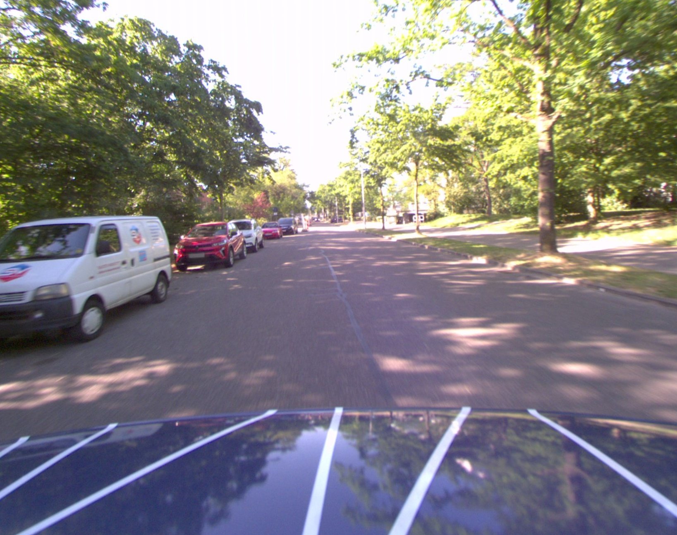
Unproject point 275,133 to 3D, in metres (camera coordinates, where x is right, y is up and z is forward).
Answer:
(-4.83, 10.23, 27.71)

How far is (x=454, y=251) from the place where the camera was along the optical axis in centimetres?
1511

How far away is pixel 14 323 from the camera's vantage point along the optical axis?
15.1ft

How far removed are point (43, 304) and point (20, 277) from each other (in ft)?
1.98

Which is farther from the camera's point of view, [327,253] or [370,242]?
[370,242]

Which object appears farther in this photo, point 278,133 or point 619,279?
point 278,133

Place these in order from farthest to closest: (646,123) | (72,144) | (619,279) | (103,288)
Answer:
1. (646,123)
2. (72,144)
3. (619,279)
4. (103,288)

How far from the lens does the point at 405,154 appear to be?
1993 cm

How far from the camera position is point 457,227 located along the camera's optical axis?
104ft

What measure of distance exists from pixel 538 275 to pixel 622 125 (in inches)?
425

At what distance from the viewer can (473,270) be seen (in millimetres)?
11277

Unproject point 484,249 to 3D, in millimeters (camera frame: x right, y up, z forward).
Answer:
(5831, 785, 15095)

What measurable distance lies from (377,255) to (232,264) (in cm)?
602

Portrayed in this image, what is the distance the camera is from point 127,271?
638cm

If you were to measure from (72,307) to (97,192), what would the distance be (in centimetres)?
646

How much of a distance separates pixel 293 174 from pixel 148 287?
190 ft

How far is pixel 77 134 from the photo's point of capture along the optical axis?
25.6 ft

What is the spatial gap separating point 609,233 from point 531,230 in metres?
5.92

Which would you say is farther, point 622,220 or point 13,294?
point 622,220

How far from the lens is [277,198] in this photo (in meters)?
61.9

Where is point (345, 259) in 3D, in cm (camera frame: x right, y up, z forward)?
(25, 34, 1429)

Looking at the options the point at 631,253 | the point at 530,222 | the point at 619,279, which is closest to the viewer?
the point at 619,279

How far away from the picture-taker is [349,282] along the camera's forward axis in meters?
9.72
